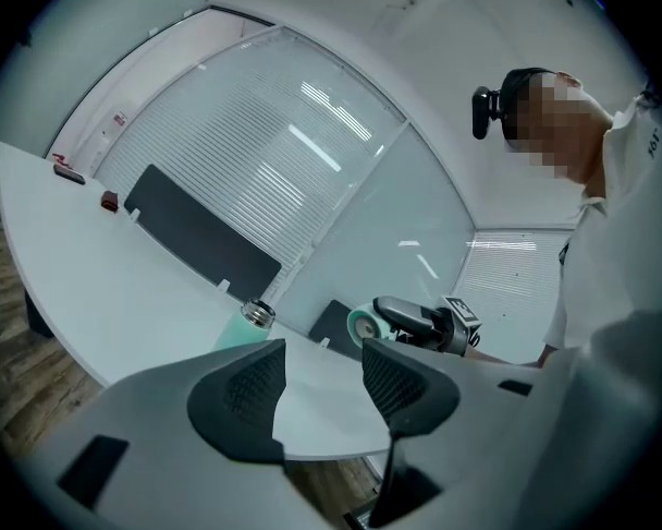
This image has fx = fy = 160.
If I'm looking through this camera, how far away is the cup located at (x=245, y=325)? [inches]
roughly 8.4 inches
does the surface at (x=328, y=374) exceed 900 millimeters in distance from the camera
no
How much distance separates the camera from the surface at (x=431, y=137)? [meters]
roughly 1.016 meters
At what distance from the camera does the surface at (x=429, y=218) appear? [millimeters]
roughly 1093 millimeters
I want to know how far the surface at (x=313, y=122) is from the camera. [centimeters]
roughly 72.1 centimeters
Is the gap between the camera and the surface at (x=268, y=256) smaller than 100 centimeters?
yes
